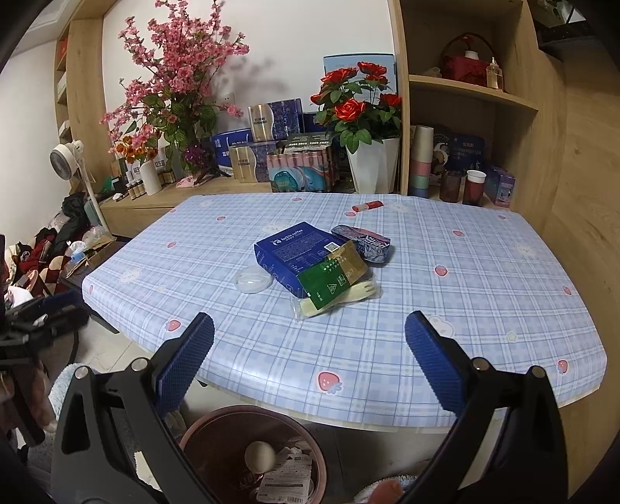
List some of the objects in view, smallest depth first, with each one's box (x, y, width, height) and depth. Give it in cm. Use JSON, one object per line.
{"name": "green and gold packet", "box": [297, 259, 54, 50], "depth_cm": 32.3}
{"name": "plastic cutlery packet", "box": [291, 279, 90, 41], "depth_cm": 33.5}
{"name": "blue cardboard box", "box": [254, 222, 91, 76], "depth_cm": 39.8}
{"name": "clear plastic lid", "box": [234, 265, 39, 29], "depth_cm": 40.8}
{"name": "red artificial flower", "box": [321, 67, 37, 18], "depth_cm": 50.2}
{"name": "red artificial flower", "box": [358, 62, 29, 14], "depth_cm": 50.3}
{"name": "red artificial flower", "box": [335, 98, 31, 23], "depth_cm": 52.0}
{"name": "red artificial flower", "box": [380, 93, 22, 14], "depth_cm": 55.0}
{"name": "blue cardboard box", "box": [483, 164, 32, 44], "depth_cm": 59.2}
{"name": "stacked paper cup", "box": [408, 125, 26, 73], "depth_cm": 59.9}
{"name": "white flower vase", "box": [347, 138, 53, 56], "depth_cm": 65.8}
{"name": "blue cardboard box", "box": [248, 98, 56, 45], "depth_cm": 83.9}
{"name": "pink artificial flower", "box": [226, 104, 17, 13], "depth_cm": 89.9}
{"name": "blue cardboard box", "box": [212, 128, 41, 39], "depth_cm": 103.5}
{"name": "white flower vase", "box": [140, 160, 22, 35], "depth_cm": 108.1}

